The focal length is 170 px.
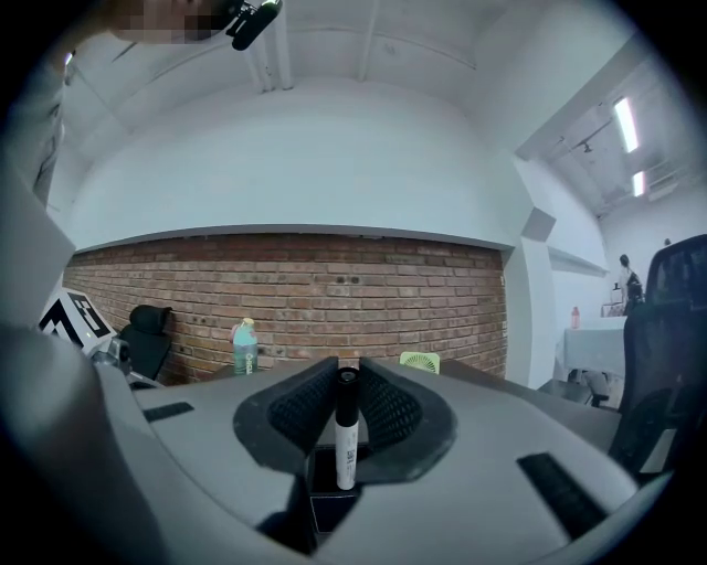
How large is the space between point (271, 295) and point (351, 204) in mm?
583

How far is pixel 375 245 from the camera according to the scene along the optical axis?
2.848ft

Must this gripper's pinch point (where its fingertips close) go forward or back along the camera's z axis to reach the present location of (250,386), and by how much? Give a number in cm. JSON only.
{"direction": "back", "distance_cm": 5.1}

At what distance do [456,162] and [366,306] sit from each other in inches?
44.79

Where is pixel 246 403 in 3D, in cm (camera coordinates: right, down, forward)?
(-3.7, 4.4, 4.4)

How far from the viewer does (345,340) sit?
30.35 inches

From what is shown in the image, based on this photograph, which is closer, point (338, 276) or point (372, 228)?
point (372, 228)

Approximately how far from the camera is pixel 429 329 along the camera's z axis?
0.826 m

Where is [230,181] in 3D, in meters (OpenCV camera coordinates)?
(-0.647, -0.516, 0.695)

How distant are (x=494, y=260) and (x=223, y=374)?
169.9 cm

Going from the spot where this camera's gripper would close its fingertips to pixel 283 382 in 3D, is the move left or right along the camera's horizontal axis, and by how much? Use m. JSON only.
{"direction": "left", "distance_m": 0.024}

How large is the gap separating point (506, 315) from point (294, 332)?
53.66 inches

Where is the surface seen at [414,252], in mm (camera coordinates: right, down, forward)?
(349, -146, 889)

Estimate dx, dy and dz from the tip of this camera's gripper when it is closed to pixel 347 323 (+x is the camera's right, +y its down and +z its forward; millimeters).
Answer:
(-16, 167, 680)

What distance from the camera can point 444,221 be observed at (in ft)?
2.600

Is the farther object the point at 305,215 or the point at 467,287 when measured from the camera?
the point at 467,287

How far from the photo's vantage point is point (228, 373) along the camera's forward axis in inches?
22.99

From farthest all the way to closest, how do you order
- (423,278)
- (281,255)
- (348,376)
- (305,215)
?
(423,278) > (281,255) > (305,215) > (348,376)

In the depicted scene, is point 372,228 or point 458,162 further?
point 458,162

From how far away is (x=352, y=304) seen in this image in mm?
805

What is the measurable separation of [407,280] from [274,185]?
0.831 meters

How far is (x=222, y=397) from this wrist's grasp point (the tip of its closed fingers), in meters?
0.076

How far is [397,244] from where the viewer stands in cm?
88.4

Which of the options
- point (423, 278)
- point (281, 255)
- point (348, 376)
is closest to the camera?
point (348, 376)

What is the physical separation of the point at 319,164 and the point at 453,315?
3.606 ft

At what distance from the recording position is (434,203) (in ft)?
2.637

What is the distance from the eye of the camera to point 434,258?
898 millimetres
